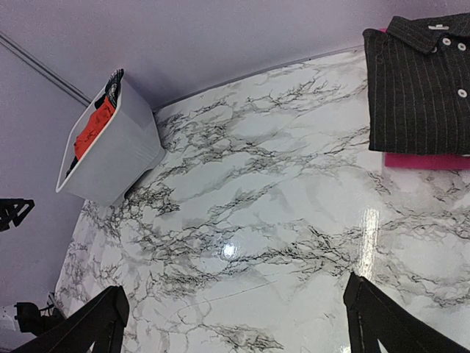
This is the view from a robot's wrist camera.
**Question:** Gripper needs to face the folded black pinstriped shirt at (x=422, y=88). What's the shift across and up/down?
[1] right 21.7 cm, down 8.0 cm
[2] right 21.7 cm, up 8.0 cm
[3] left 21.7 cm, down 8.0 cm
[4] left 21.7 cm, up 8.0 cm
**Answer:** 2

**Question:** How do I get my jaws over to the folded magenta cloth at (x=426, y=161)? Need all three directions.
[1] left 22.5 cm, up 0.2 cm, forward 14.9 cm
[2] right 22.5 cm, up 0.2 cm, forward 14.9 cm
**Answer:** 2

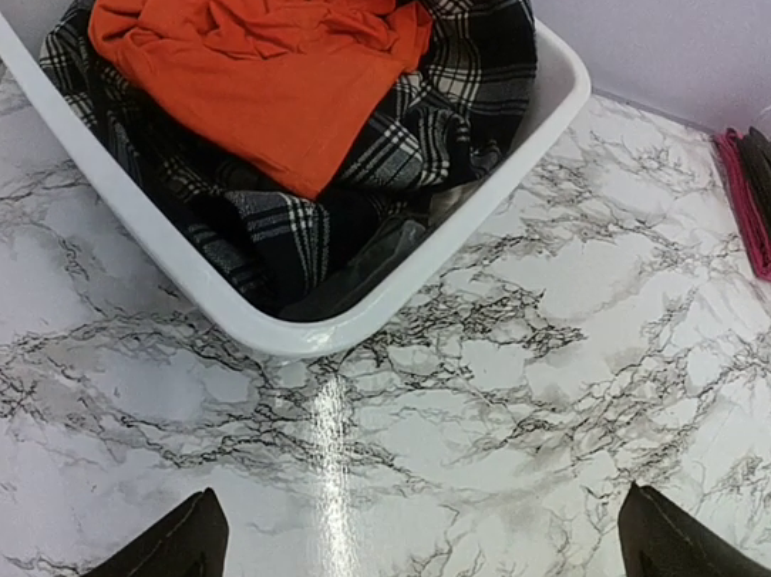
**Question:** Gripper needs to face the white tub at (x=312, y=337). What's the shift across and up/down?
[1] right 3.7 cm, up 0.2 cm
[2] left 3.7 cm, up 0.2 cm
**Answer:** 2

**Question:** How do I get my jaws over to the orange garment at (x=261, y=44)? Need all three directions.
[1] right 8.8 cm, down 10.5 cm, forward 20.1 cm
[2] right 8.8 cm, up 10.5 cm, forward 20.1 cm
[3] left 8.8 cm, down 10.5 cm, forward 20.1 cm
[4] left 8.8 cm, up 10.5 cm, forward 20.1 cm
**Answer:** 4

